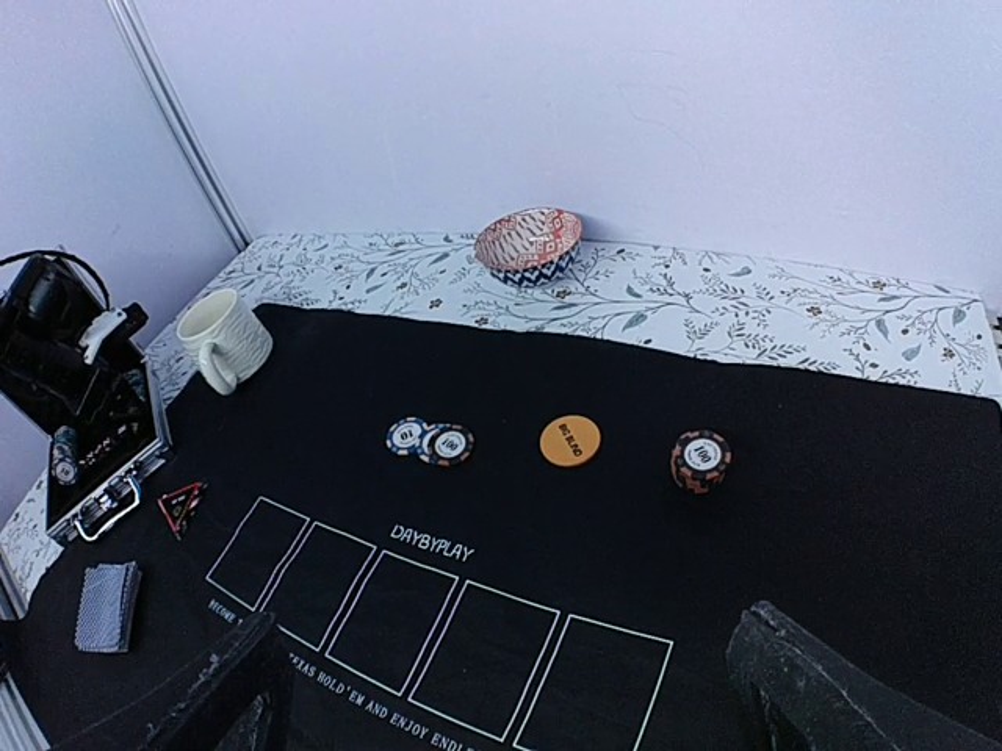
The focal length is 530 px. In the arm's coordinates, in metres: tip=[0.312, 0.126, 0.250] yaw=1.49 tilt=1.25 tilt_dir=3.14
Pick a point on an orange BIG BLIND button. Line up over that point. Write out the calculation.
Orange BIG BLIND button: at (572, 438)
Where the gripper would land: (606, 747)
Offset right in the image ≈ -0.003 m
Offset up in the image ≈ 0.234 m
Image right, in the arm's axes = (cos(yaw), sin(yaw)) = (cos(1.49), sin(1.49)) = (0.081, 0.997)
Image up, in the arm's axes = (-sin(yaw), cos(yaw)) = (-0.997, 0.081)
Move = offset right · image right + offset up · image up = -0.003 · (0.081, 0.997) + 0.234 · (-0.997, 0.081) = (-0.234, 0.016) m
Goal = tip + move = (0.312, 0.126) + (-0.234, 0.016) = (0.078, 0.142) m
Distance to move = √((-0.234)² + 0.016²) = 0.235 m
Already lined up (within 0.02 m)? 0.235 ≥ 0.02, so no
